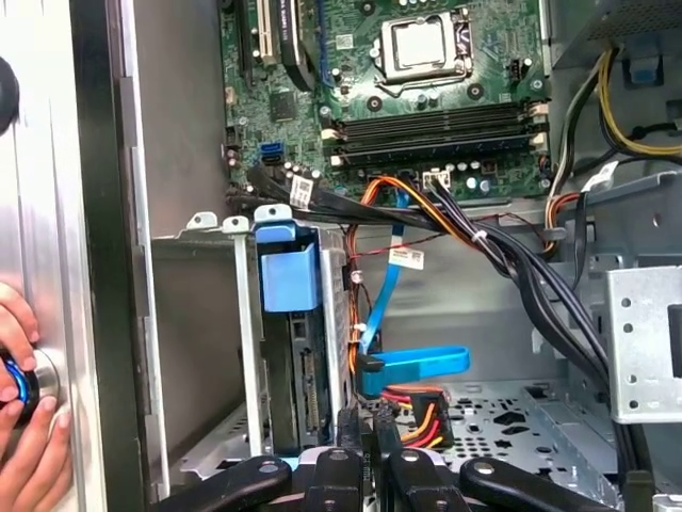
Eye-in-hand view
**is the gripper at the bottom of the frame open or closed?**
Closed, or nearly so

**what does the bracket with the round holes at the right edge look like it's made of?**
Bare metal, probably steel

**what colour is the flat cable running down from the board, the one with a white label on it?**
The flat cable is blue.

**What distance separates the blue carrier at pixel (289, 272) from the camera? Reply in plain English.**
It's 19.0 centimeters away.

